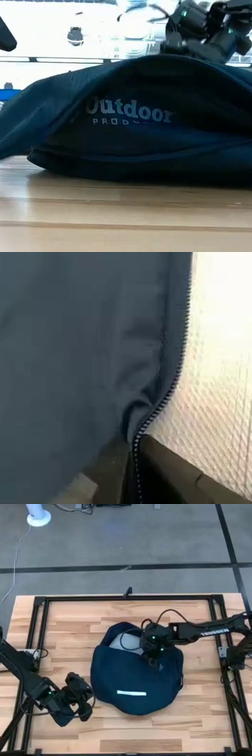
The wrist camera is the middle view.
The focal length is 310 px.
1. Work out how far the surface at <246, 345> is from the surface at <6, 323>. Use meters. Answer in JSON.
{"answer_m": 0.104}
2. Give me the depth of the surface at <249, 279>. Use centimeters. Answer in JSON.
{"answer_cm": 12.0}
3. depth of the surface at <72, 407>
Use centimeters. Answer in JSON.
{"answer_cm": 12.6}
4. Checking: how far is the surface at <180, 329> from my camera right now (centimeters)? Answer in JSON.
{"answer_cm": 12.1}
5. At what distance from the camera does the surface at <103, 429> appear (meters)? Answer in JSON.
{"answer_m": 0.120}
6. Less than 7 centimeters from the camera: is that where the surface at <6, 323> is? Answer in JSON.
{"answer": false}
